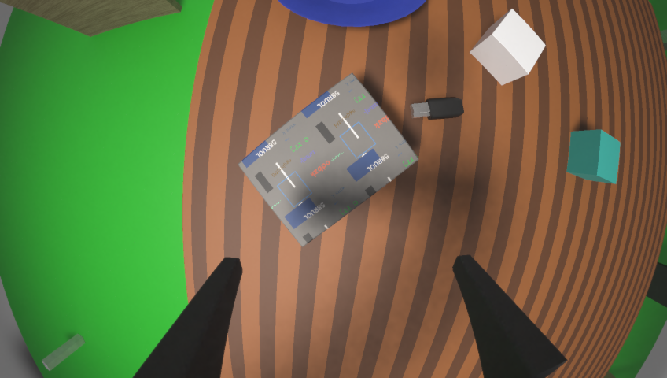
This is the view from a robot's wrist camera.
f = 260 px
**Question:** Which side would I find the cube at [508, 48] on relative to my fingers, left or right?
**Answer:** right

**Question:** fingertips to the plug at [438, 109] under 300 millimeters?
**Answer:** yes

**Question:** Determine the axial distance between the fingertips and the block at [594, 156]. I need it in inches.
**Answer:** approximately 3.2 inches

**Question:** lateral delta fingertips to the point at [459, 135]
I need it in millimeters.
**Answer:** right: 108 millimeters

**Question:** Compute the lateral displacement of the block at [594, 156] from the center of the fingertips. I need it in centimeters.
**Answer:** right: 26.1 centimeters

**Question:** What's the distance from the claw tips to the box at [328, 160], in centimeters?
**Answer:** approximately 8.4 centimeters

